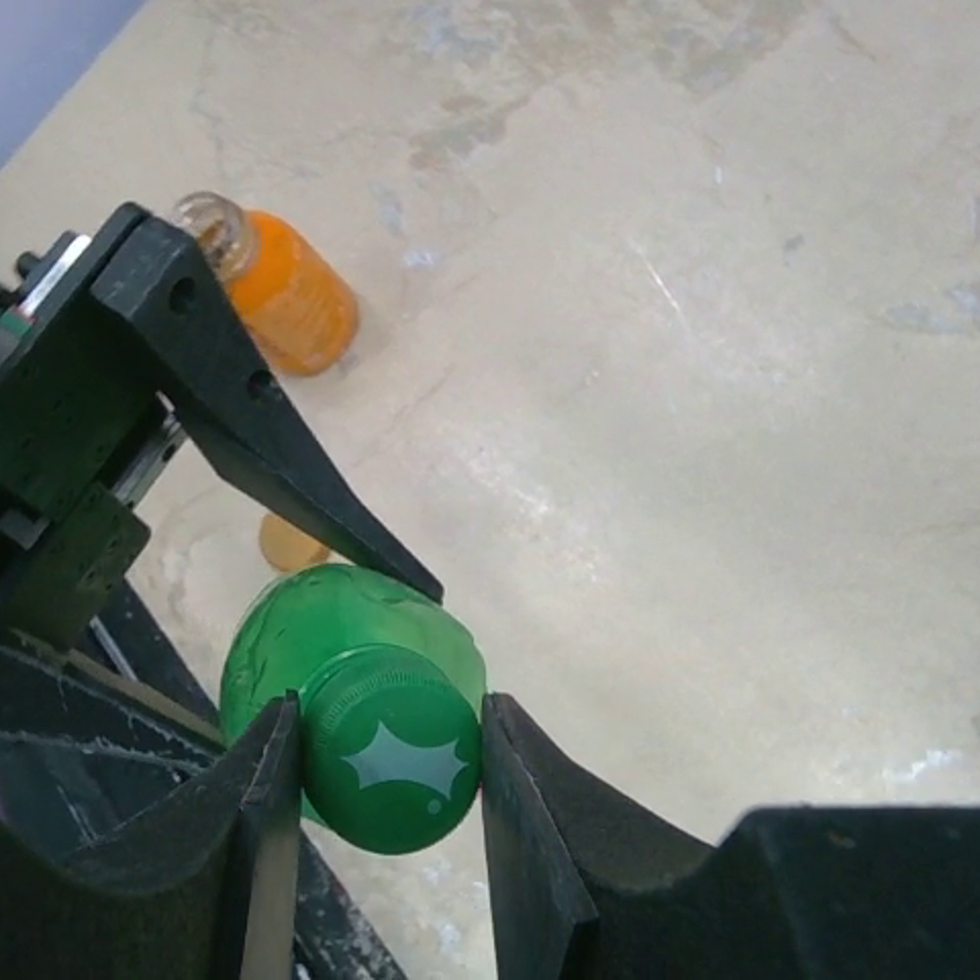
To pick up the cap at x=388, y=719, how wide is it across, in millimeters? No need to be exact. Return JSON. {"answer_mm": 28}
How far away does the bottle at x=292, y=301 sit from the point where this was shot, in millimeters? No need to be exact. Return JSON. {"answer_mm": 439}
